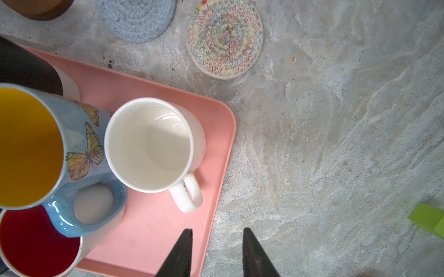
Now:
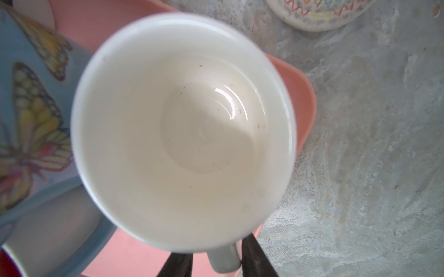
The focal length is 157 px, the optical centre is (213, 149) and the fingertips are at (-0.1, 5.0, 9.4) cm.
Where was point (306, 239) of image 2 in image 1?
[254, 208]
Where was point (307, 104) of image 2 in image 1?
[230, 119]
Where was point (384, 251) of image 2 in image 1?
[309, 208]
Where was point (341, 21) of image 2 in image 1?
[240, 72]
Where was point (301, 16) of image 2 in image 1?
[218, 73]
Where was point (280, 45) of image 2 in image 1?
[211, 88]
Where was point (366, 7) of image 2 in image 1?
[251, 64]
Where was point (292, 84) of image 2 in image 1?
[221, 108]
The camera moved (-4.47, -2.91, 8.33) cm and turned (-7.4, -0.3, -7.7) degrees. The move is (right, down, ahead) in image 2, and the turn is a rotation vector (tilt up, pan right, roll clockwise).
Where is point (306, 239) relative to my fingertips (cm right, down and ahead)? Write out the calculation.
In image 1: (254, 208)
Lens distortion: small
Corrected for the turn = (254, 208) rotated by (7.4, 0.3, 7.7) degrees = (247, 191)
Parallax in x = 247 - 306 = -59 px
Pixels from centre = 247 - 213 = 34 px
Depth = (focal length * move right - pixels from centre * move ahead) / parallax = (157 * (-4.47) - 34 * 8.33) / (-59) = (-701.79 - 283.22) / (-59) = -985.01 / (-59) = 16.7 cm
Right of the camera ~ 9.9 cm
Down from the camera ~ 9.0 cm
From the fingertips = (right, down, depth) - fingertips = (9.9, 9.0, 16.7) - (-0.1, 5.0, 9.4) = (10.0, 4.0, 7.3) cm
Would the fingertips close on that exact spot? no
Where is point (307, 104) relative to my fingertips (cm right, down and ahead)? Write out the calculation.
In image 1: (230, 119)
Lens distortion: small
Corrected for the turn = (230, 119) rotated by (7.4, 0.3, 7.7) degrees = (237, 100)
Parallax in x = 237 - 307 = -70 px
Pixels from centre = 237 - 213 = 24 px
Depth = (focal length * move right - pixels from centre * move ahead) / parallax = (157 * (-4.47) - 24 * 8.33) / (-70) = (-701.79 - 199.92) / (-70) = -901.71 / (-70) = 12.9 cm
Right of the camera ~ 7.7 cm
Down from the camera ~ -3.5 cm
From the fingertips = (right, down, depth) - fingertips = (7.7, -3.5, 12.9) - (-0.1, 5.0, 9.4) = (7.8, -8.5, 3.5) cm
Would the fingertips close on that exact spot? no
